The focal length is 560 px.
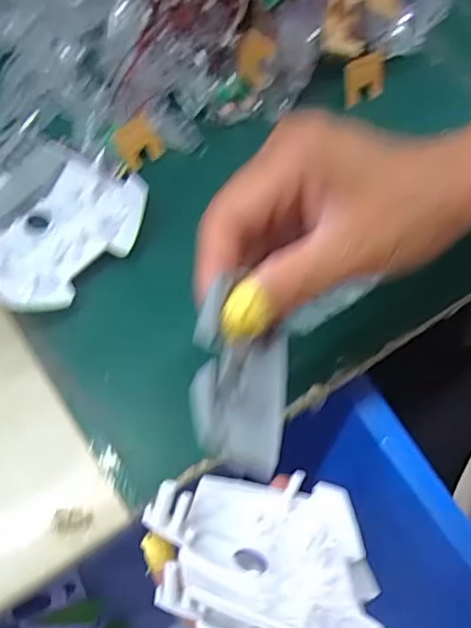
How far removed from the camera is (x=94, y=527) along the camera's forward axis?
277 mm

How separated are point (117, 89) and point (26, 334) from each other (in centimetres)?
16.7

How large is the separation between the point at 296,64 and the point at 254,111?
0.036 meters

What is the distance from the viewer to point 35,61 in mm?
387

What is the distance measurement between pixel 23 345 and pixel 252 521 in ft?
0.537

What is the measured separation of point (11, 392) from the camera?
0.304m

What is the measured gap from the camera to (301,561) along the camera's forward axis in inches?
10.19

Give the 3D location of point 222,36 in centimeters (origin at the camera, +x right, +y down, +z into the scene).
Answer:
(-1.1, -16.6, 38.9)

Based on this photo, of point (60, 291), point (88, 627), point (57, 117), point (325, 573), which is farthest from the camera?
point (88, 627)

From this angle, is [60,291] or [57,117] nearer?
[60,291]

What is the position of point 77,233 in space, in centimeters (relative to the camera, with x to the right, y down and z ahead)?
(-9.6, -4.6, 34.4)

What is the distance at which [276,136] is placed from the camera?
235mm

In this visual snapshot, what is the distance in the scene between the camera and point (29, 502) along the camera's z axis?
11.09 inches

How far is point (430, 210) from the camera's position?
234mm

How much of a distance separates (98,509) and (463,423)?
0.367m

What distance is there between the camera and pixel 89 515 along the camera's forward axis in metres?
0.281

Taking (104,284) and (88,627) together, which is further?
(88,627)

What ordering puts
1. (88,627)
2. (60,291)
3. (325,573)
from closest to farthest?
(325,573) → (60,291) → (88,627)

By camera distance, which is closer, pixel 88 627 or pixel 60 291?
pixel 60 291

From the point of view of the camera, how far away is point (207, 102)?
1.278 feet

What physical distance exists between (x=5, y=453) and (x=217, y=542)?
5.06 inches

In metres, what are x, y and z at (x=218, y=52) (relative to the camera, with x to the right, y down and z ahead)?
(-0.014, -0.158, 0.390)

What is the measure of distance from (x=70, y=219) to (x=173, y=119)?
3.78 inches
